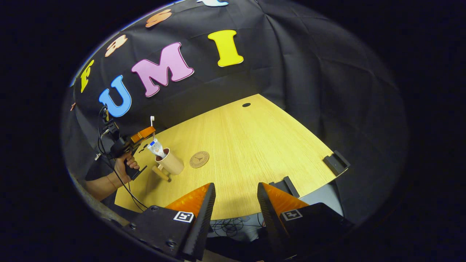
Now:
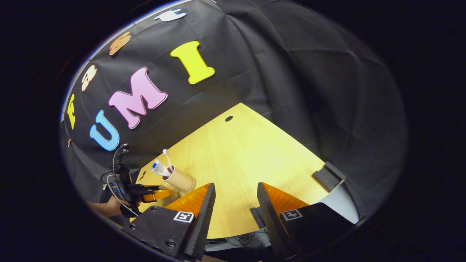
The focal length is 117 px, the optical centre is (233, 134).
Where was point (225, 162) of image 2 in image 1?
[241, 139]
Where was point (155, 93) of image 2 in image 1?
[182, 67]
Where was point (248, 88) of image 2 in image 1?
[268, 82]
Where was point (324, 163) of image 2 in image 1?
[332, 152]
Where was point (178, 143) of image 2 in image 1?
[190, 119]
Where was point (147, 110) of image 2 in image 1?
[170, 81]
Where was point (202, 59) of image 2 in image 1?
[235, 47]
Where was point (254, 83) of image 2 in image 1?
[276, 79]
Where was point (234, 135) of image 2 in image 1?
[251, 118]
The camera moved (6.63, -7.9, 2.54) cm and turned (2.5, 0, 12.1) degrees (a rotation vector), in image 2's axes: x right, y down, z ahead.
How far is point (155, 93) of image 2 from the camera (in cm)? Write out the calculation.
Match in image 1: (182, 67)
Lens distortion: too large to triangulate
Depth by eye ≈ 52.2 cm
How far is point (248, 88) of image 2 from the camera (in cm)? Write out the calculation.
Match in image 1: (268, 82)
Lens distortion: too large to triangulate
Depth by eye ≈ 70.9 cm
